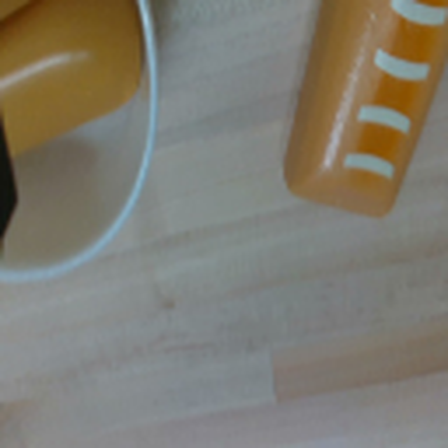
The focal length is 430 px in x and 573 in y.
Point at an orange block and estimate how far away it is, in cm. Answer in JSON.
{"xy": [369, 96], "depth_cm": 15.5}
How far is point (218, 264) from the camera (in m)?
0.223
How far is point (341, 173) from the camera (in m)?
0.168
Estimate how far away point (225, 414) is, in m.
0.278
